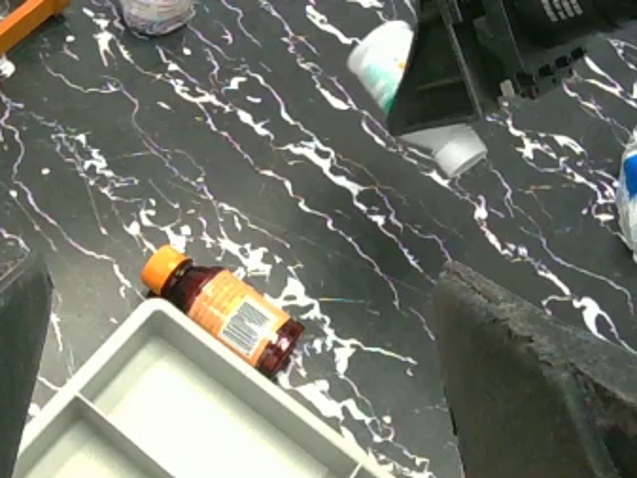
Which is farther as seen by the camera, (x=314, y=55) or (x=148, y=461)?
(x=314, y=55)

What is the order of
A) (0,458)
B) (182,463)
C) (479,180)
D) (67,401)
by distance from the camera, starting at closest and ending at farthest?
(0,458)
(67,401)
(182,463)
(479,180)

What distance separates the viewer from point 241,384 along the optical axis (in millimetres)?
422

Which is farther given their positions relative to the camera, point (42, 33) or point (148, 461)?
point (42, 33)

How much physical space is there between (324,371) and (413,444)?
0.067m

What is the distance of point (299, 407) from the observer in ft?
1.345

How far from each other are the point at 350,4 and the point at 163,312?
0.349 metres

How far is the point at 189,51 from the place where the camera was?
1.859 feet

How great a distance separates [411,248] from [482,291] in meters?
0.399

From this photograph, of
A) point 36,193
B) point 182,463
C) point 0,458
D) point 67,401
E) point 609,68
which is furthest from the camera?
point 609,68

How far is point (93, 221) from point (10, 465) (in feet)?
1.184

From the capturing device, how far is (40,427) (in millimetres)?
370

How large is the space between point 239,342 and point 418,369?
4.98 inches

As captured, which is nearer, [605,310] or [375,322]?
[375,322]

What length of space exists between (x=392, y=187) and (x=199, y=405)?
215mm

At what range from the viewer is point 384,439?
1.477 ft

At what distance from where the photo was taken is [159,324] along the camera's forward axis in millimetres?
431

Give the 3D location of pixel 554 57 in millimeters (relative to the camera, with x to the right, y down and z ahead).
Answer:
(125, -97, 400)

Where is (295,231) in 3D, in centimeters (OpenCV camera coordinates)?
(-1.6, -0.6, 50.7)

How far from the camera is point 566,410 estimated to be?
9.2 cm

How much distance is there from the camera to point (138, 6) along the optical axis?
0.541 m

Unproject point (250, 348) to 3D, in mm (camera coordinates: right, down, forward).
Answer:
(-38, 60, 414)

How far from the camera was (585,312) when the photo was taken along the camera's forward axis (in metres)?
0.532
